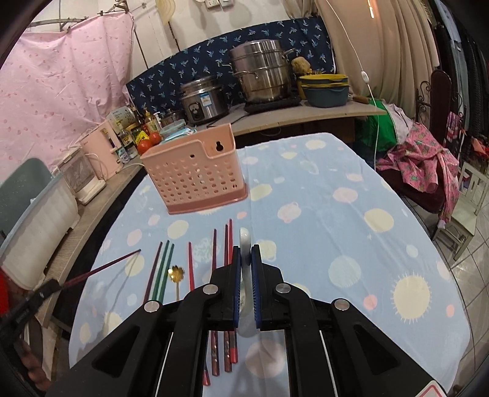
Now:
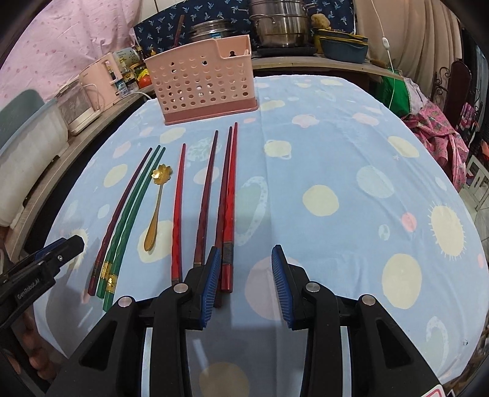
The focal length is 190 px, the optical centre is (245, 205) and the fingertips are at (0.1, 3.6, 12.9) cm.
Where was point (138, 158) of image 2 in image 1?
[152, 250]
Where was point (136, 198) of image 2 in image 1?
[159, 293]
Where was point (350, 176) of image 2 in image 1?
[323, 270]
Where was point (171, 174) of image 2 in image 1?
[183, 274]
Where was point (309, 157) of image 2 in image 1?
[290, 257]
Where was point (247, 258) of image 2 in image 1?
[245, 342]
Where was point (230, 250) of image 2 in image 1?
[234, 338]
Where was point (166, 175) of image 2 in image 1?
[180, 275]
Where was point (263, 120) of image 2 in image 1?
[253, 215]
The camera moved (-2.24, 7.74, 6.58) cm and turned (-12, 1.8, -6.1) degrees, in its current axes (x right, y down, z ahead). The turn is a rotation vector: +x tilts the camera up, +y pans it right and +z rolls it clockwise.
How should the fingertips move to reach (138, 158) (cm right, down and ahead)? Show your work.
Match in image 1: (152, 250)
Lens distortion: too large to triangulate
Depth by eye ≈ 27.0 cm
Right of the camera ≈ -17.7 cm
Down from the camera ≈ -7.8 cm
From the fingertips = (right, down, depth) - fingertips = (-17.7, -7.8, 27.0) - (0.1, 3.6, 12.9) = (-17.8, -11.4, 14.1) cm
Between the fingers? no
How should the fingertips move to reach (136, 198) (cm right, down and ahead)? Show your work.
Match in image 1: (159, 293)
Lens distortion: too large to triangulate
Depth by eye ≈ 20.8 cm
Right of the camera ≈ -13.5 cm
Down from the camera ≈ -0.8 cm
From the fingertips = (right, down, depth) - fingertips = (-13.5, -0.8, 20.8) - (0.1, 3.6, 12.9) = (-13.6, -4.4, 7.9) cm
Between the fingers? no
